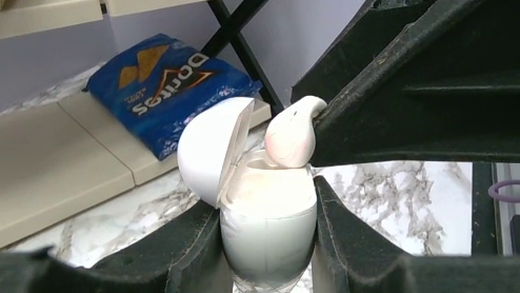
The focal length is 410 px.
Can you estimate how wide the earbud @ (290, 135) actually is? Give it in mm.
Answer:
I'd say 14 millimetres.
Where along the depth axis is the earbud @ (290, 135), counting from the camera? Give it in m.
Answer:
Somewhere near 0.122 metres.
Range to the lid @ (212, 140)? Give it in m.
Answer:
Close to 0.097 metres.
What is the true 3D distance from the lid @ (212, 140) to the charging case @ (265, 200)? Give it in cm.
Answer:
They're about 1.9 centimetres apart.
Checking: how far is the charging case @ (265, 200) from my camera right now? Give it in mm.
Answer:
The camera is 99 millimetres from the charging case @ (265, 200).
